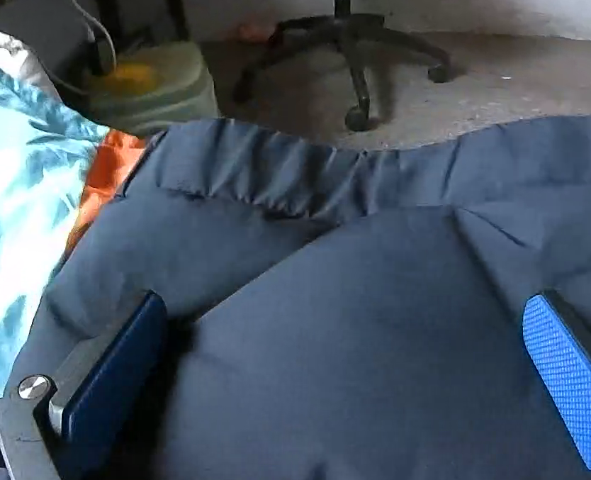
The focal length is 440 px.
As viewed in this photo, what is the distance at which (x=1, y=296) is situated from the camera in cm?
18.0

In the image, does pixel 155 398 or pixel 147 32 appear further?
pixel 147 32

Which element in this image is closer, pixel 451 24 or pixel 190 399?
pixel 190 399

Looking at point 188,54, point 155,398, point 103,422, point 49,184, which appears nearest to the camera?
point 103,422

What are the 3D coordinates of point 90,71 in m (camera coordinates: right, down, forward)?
(-0.399, -0.302, 0.731)

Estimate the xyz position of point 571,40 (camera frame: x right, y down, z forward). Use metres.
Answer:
(1.164, -0.813, 1.455)

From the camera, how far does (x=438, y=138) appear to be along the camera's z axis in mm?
1103

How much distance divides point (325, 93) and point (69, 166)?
3.755 feet

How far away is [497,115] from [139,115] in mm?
980

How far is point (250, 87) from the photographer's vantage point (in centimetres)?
128.7

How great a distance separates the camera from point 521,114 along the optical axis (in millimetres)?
1150

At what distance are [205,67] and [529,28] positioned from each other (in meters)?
1.418

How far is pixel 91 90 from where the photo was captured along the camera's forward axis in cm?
71.5

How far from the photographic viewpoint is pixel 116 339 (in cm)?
9.7

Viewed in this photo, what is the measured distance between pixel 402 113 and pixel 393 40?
27.2cm

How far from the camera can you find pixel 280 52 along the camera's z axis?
126.2cm

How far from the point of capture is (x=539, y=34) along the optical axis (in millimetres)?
1470
